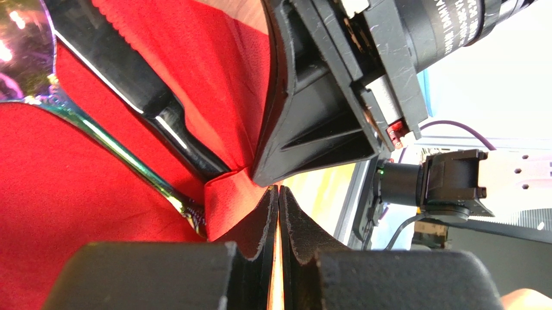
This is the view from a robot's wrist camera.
**Question:** Which direction, left or right, would you tug the iridescent spoon seen at (23, 51) to get it nearer the middle of the image?
**Answer:** right

**Question:** If the arm is centered on the dark knife seen at (130, 90) and needs to be centered on the iridescent spoon seen at (23, 51), does it move left or right in the camera view?
**Answer:** left

